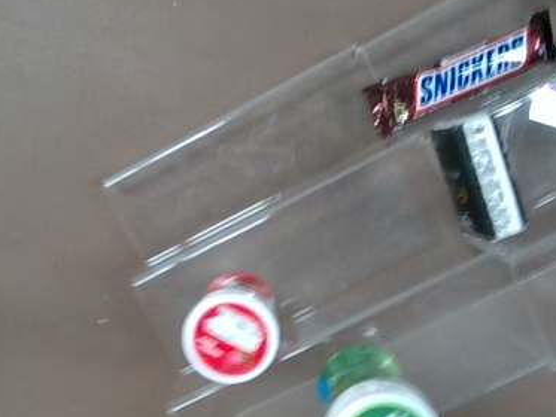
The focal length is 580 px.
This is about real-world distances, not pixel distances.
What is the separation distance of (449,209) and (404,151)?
0.06m

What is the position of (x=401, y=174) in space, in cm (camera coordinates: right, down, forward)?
(10.3, -2.7, 49.4)

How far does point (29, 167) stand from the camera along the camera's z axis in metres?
0.49

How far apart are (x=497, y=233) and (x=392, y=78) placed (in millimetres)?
183

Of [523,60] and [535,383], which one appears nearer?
[523,60]

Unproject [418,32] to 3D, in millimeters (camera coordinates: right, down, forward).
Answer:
(112, -141, 489)

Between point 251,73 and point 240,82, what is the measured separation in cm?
1.1

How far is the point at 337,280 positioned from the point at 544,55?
23.1 centimetres

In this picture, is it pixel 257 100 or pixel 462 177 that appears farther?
pixel 257 100

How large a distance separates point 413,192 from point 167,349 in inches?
10.00

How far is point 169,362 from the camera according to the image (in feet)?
1.65

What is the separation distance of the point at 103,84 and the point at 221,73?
0.10 metres

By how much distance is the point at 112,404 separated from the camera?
19.90 inches

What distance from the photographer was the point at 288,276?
0.50m

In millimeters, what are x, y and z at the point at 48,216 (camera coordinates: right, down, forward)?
(-202, 7, 494)

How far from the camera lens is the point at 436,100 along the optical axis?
44.4 centimetres

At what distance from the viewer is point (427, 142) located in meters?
0.49

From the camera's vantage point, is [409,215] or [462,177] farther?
[409,215]

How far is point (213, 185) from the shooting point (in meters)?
0.49

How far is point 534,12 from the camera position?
1.606 feet

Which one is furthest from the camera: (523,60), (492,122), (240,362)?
(523,60)

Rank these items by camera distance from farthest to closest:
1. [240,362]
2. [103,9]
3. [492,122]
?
[103,9]
[492,122]
[240,362]

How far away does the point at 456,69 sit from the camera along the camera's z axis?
1.448 feet
